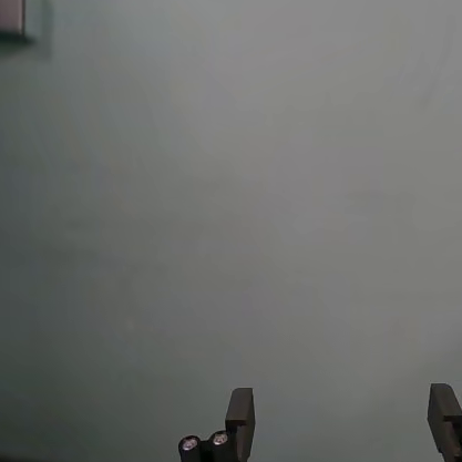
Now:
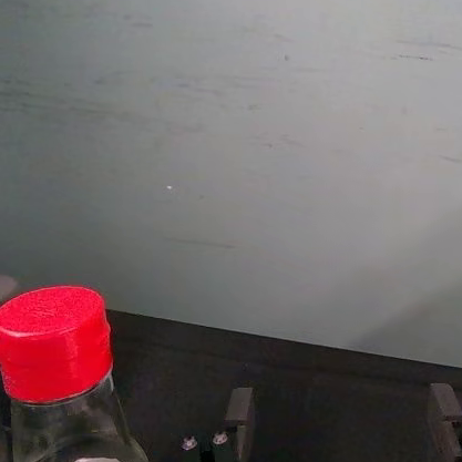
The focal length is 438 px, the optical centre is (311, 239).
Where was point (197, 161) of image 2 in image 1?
[159, 299]
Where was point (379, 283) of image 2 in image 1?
[338, 419]
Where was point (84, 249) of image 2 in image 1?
[32, 389]
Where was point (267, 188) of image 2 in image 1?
[226, 326]
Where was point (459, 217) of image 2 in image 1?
[411, 351]
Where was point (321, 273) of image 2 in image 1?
[280, 410]
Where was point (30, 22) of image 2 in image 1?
[11, 173]
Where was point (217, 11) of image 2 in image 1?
[185, 168]
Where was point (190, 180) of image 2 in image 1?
[150, 317]
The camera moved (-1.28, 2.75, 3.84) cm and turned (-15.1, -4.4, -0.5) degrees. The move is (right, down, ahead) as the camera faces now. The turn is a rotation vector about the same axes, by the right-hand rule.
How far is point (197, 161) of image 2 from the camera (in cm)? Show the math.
Match in image 1: (159, 299)
Lens distortion: small
Without the rotation = (159, 299) rotated by (15.1, 4.4, 0.5) degrees = (196, 182)
Disparity in y = 182 − 161 = 21 px
Pixels from centre = 182 − 239 = -57 px
Depth = (focal length × move down − pixels from centre × move ahead) / disparity = (438 × 2.75 − (-57) × 3.84) / 21 = (1204.5 − (-218.88)) / 21 = 1423.38 / 21 = 67.8 cm
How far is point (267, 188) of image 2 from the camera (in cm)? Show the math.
Match in image 1: (226, 326)
Lens distortion: small
Without the rotation = (226, 326) rotated by (15.1, 4.4, 0.5) degrees = (262, 208)
Disparity in y = 208 − 188 = 20 px
Pixels from centre = 208 − 239 = -31 px
Depth = (focal length × move down − pixels from centre × move ahead) / disparity = (438 × 2.75 − (-31) × 3.84) / 20 = (1204.5 − (-119.04)) / 20 = 1323.54 / 20 = 66.2 cm
